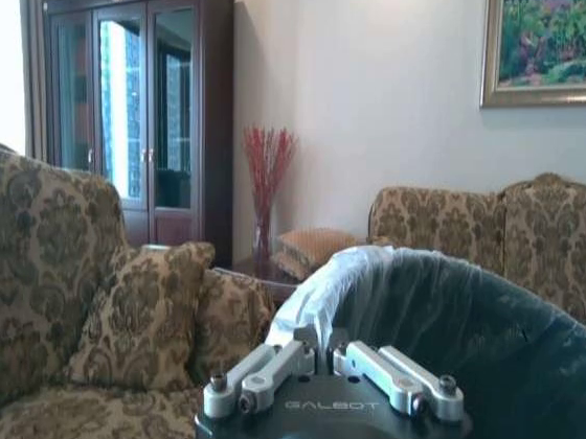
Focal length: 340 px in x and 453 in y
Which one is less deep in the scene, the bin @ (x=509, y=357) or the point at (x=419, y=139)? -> The bin @ (x=509, y=357)
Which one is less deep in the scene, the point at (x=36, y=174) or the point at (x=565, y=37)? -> The point at (x=36, y=174)
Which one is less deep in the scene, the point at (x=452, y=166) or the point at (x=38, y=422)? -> The point at (x=38, y=422)
